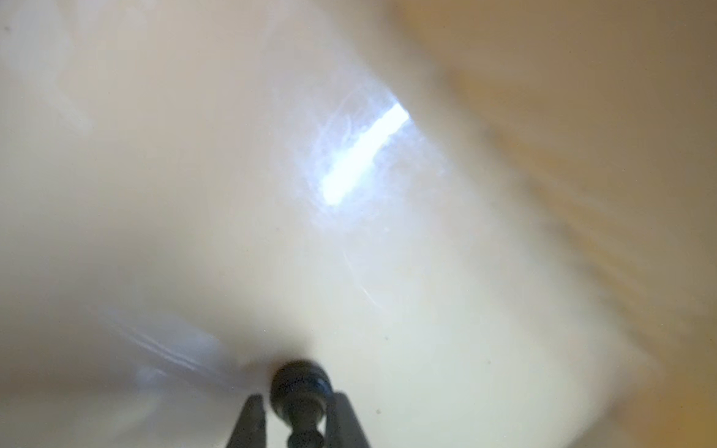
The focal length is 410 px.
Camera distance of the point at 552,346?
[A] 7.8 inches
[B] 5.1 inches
B

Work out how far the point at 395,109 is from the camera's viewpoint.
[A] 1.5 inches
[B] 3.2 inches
B

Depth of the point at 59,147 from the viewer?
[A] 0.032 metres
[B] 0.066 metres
B

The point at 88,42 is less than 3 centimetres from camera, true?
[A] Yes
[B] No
B

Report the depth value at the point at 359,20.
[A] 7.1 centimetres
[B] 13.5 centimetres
A

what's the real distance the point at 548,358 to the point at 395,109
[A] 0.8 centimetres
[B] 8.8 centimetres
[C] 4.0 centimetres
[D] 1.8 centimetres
B

